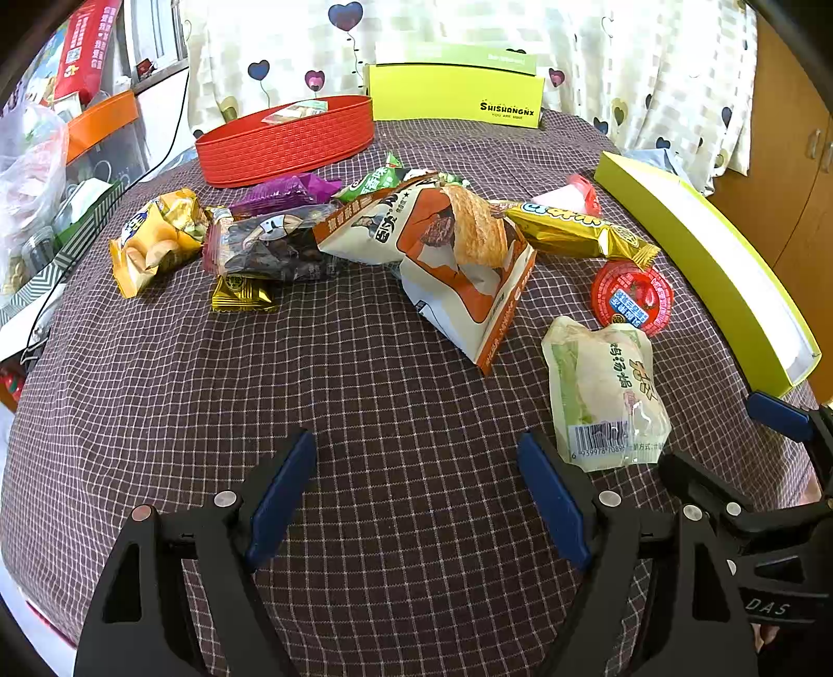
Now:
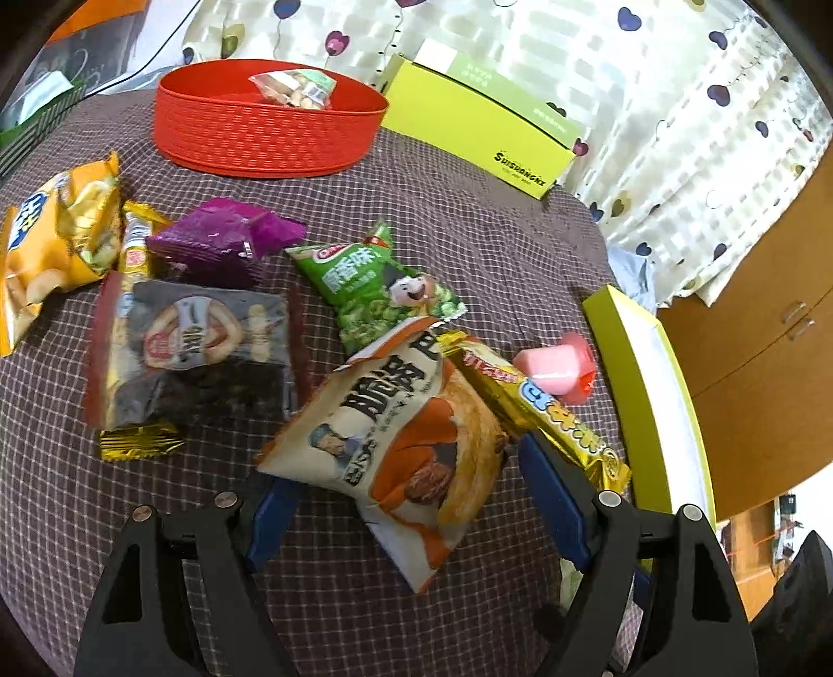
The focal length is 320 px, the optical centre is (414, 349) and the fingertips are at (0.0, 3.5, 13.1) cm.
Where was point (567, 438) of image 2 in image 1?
[571, 223]
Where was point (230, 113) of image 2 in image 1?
[260, 136]
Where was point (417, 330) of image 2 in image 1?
[421, 178]
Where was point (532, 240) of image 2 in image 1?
[529, 146]
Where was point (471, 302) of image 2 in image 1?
[484, 191]
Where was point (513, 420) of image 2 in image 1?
[535, 236]
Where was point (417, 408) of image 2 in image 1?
[417, 194]
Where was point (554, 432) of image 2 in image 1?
[561, 222]
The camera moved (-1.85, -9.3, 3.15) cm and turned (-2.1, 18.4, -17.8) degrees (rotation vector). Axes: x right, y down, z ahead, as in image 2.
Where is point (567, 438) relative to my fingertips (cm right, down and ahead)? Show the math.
Same point in image 1: (571, 223)
Lens distortion: too large to triangulate
Depth by eye ≈ 13.4 cm
Right of the camera ≈ 7.2 cm
Down from the camera ≈ 4.2 cm
Offset = (right, down, depth) - fingertips = (7.2, 4.2, 13.4) - (0.0, 3.5, 13.1) = (7.2, 0.7, 0.3) cm
If I closed now, would that point be between the fingertips? no
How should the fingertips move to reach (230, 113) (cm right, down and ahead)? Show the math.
Same point in image 1: (260, 136)
Lens distortion: too large to triangulate
Depth by eye ≈ 12.7 cm
Right of the camera ≈ -10.9 cm
Down from the camera ≈ -14.0 cm
Offset = (right, down, depth) - fingertips = (-10.9, -14.0, 12.7) - (0.0, 3.5, 13.1) = (-10.9, -17.5, -0.4) cm
If I closed now, would that point be between the fingertips? no
